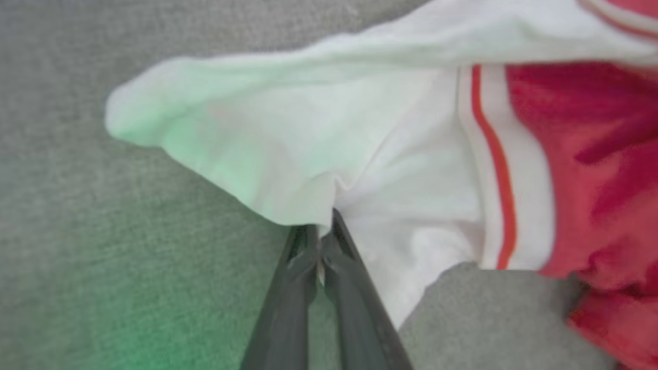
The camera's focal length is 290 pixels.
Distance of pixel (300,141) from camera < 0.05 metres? No
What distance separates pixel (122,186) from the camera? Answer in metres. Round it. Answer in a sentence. Looking through the camera, pixel (122,186) is about 0.08 metres away.
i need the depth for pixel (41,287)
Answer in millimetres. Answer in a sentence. In camera coordinates, pixel (41,287) has a depth of 81 millimetres.
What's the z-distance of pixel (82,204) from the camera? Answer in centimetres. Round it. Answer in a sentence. The camera is separated from pixel (82,204) by 8 centimetres.
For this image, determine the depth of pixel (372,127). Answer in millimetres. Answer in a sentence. From the lens, pixel (372,127) is about 97 millimetres away.
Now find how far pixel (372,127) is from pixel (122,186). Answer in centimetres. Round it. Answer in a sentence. Measured point to point, pixel (122,186) and pixel (372,127) are 8 centimetres apart.
